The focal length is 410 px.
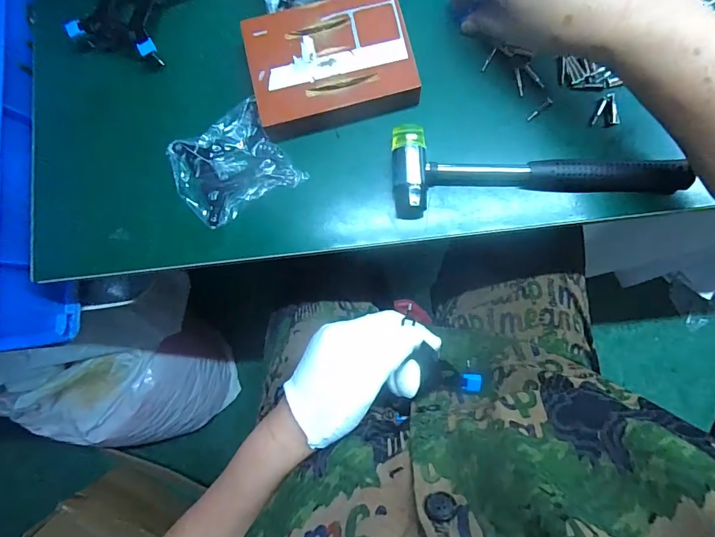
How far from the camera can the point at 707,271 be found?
727 mm

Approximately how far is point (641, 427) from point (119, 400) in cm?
85.1

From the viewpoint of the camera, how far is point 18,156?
15.40 inches

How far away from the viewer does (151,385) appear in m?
0.848

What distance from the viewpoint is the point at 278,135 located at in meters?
0.350

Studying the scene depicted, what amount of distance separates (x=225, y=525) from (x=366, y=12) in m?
0.423

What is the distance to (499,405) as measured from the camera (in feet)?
0.929

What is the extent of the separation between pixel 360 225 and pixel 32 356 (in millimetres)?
591

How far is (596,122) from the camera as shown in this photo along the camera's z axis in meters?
0.345

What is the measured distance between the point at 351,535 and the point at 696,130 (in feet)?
1.077

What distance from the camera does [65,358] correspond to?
687 millimetres

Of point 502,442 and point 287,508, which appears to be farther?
point 287,508

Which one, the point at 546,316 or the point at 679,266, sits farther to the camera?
the point at 679,266

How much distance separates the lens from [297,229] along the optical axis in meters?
0.365

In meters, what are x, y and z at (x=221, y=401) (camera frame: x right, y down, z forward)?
(-0.358, 0.345, 1.094)

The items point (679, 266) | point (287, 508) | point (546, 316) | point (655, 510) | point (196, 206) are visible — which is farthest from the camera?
point (679, 266)

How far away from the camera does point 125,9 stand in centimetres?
36.6

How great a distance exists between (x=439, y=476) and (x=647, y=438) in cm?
11.1

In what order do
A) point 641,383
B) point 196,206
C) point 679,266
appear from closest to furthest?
1. point 196,206
2. point 679,266
3. point 641,383

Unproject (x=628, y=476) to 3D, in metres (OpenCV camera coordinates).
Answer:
(0.133, 0.101, 0.203)

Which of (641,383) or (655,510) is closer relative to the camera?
(655,510)

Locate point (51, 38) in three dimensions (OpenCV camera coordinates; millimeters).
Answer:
(-300, -226, 390)

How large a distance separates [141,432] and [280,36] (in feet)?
2.846
